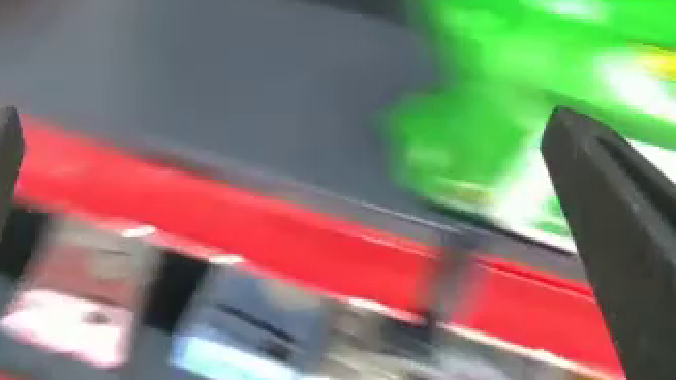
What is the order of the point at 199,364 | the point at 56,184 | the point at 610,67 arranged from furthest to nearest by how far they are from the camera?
1. the point at 199,364
2. the point at 56,184
3. the point at 610,67

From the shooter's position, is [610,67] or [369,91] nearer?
[610,67]

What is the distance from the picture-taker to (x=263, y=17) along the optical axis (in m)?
0.375

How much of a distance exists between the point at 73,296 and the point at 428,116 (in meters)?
0.521

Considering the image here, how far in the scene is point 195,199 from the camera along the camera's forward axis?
31.3 centimetres

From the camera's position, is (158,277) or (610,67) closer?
(610,67)

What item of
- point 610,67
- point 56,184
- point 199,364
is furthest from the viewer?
point 199,364

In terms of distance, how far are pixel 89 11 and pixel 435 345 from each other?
44.3cm

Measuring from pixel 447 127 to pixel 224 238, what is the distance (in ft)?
0.382

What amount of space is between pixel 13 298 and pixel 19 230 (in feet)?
0.263

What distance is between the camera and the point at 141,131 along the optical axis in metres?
0.313

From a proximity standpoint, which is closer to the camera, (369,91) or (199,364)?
(369,91)

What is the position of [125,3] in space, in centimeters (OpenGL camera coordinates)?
(-11.9, 10.5, -36.3)

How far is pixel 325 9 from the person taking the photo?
0.388m

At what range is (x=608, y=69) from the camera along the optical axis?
0.238 meters

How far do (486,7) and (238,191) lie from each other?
0.135 meters

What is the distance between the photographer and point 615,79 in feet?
0.777

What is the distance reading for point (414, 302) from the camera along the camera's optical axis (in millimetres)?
329

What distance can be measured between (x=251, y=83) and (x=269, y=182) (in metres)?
0.063

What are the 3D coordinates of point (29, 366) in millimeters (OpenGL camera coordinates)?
(-317, -184, -666)

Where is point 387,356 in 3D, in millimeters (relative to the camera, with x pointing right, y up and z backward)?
(45, -160, -679)

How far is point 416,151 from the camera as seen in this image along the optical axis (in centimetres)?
30.4

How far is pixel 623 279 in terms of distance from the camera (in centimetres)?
11.1
